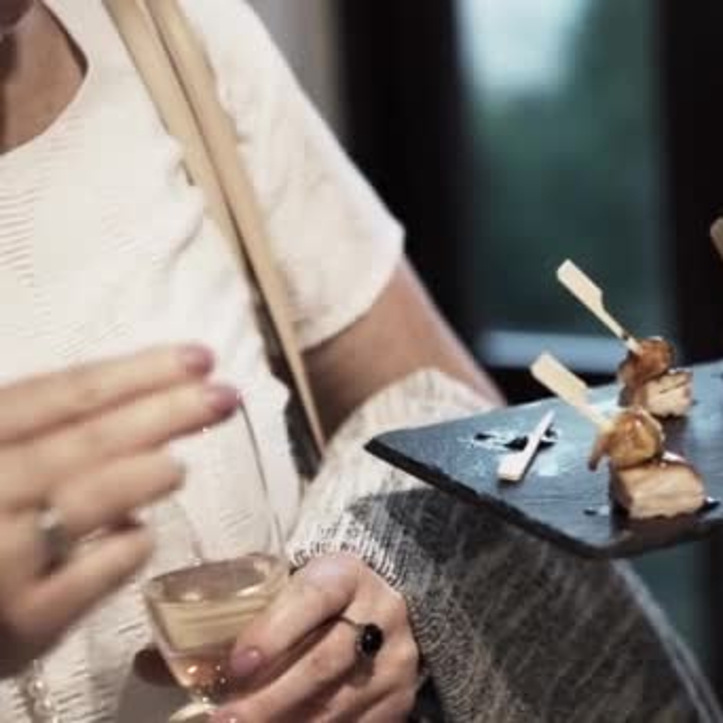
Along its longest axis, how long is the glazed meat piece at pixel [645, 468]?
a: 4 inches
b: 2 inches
b
